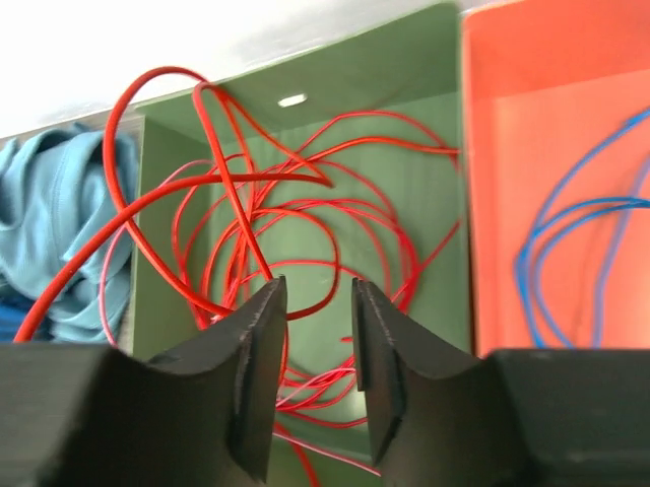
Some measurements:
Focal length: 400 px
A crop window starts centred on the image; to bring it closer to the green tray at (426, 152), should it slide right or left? right
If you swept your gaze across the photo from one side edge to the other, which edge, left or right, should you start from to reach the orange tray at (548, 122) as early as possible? right
